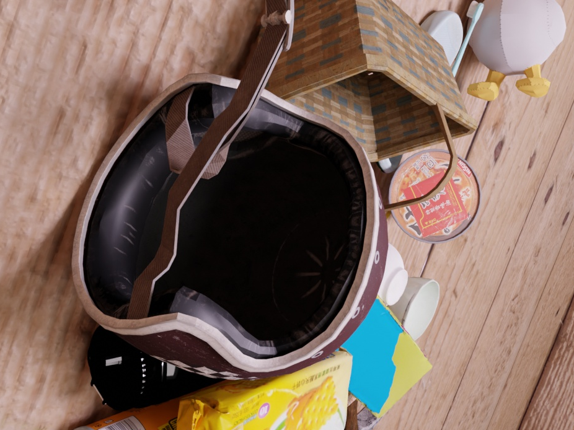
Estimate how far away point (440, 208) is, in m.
0.741
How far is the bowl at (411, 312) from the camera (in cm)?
98.6
